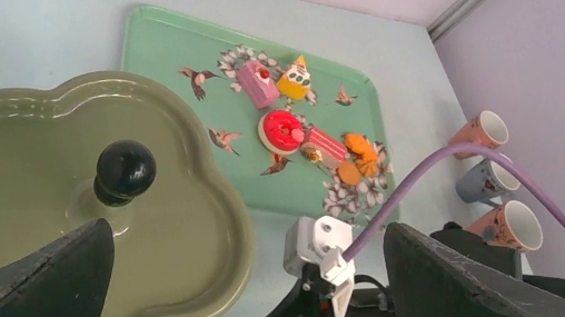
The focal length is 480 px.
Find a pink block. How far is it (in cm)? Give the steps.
Pixel: (259, 87)
Opposite edges: (244, 62), (273, 104)
Size in pixels = sqrt((273 - 244)^2 + (104 - 62)^2) = 51 px
True size: about 7.5 cm
Depth = focal length * true size / size in pixels = 480 * 7.5 / 51 = 70.6 cm
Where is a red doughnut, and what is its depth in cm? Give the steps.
Pixel: (278, 126)
Opposite edges: (264, 115), (298, 148)
Size in pixels = sqrt((298 - 264)^2 + (148 - 115)^2) = 47 px
True size: about 6.8 cm
Depth = focal length * true size / size in pixels = 480 * 6.8 / 47 = 69.4 cm
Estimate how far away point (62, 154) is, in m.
0.30
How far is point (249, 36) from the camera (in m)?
0.79
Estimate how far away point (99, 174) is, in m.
0.24
